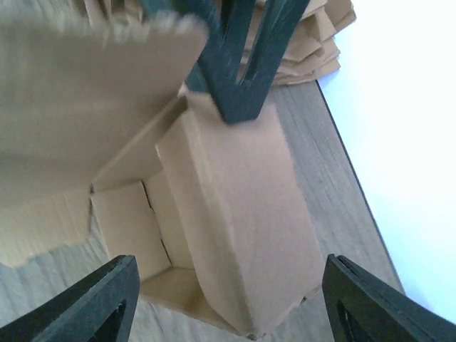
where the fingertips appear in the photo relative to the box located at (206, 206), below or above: Below.
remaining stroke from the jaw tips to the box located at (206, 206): 2 centimetres.
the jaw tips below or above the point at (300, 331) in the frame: Above.
